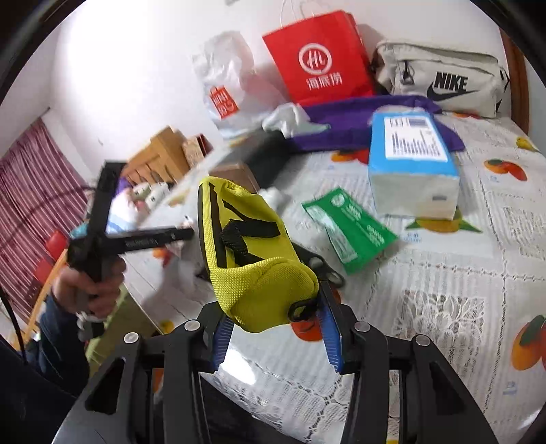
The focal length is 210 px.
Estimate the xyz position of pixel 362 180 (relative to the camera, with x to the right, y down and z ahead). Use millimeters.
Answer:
(110, -67, 250)

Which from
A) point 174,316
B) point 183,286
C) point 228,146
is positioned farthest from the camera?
point 228,146

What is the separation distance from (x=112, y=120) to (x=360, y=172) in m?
1.774

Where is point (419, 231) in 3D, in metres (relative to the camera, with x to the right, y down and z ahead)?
(0.135, -0.001, 0.167)

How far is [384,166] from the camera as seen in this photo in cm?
16.4

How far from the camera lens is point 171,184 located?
3.969 feet

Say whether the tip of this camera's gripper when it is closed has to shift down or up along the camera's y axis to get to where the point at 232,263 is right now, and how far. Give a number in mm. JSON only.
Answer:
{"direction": "up", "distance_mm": 21}

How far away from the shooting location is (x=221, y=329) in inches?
3.13

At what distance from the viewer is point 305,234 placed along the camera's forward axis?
0.224 m

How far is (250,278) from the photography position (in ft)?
0.283

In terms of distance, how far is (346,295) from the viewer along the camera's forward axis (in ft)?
0.526

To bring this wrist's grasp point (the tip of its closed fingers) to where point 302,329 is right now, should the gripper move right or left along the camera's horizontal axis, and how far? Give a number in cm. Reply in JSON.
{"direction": "right", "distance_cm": 1.9}

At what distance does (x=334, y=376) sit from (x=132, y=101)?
58.89 inches

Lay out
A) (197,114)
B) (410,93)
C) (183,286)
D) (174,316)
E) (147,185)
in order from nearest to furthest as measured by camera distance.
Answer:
(174,316) → (183,286) → (410,93) → (197,114) → (147,185)

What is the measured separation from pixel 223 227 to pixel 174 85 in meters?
1.009

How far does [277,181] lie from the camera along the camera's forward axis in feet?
1.065

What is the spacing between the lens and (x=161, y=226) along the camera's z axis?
0.389m

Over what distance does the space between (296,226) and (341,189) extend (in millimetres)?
76

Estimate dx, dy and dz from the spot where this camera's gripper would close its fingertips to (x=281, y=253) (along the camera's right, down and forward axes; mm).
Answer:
(2, -23, 7)

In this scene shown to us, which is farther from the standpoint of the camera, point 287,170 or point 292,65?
point 292,65

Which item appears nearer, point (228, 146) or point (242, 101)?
point (242, 101)

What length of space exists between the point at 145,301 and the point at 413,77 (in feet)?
2.185

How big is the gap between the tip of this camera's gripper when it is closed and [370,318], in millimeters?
76

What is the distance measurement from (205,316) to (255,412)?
108mm

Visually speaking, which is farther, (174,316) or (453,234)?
(174,316)

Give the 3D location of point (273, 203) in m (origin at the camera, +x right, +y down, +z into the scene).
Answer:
(-0.005, -0.036, 0.262)

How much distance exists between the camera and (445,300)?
11.7cm
